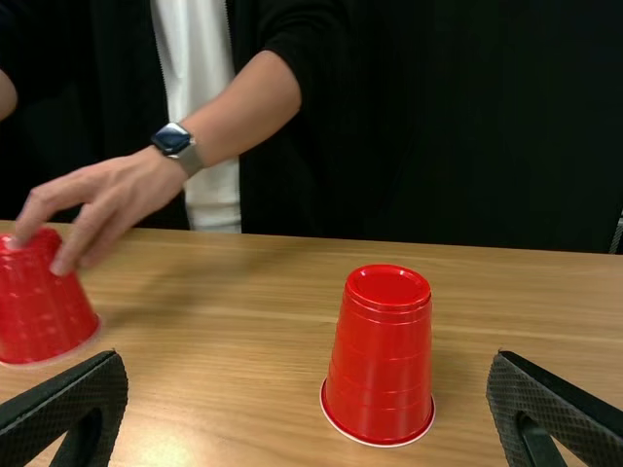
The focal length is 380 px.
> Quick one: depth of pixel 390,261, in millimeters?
568 mm, roughly.
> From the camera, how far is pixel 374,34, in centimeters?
60.0 cm.
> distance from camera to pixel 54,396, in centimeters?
That's 7.0 cm.
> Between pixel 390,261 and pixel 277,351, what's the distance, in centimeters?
I'd say 25.5 cm.
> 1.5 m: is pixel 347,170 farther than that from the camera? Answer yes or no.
No.
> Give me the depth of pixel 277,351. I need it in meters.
The depth is 0.382 m.
